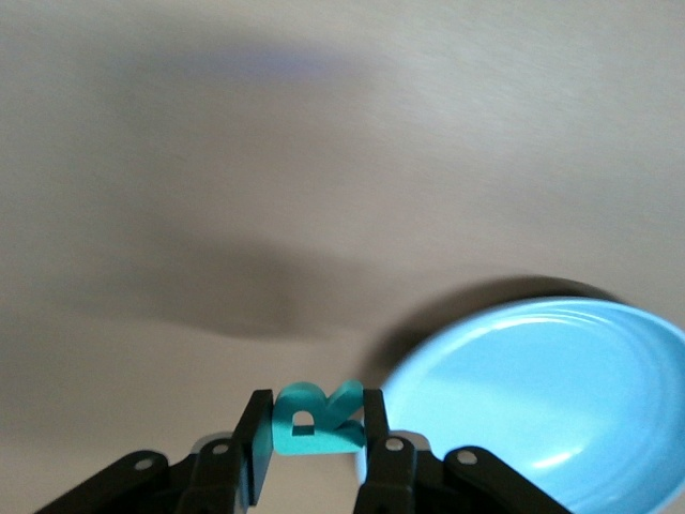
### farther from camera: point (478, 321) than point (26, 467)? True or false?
false

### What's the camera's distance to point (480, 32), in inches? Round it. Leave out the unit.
7

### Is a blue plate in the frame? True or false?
true

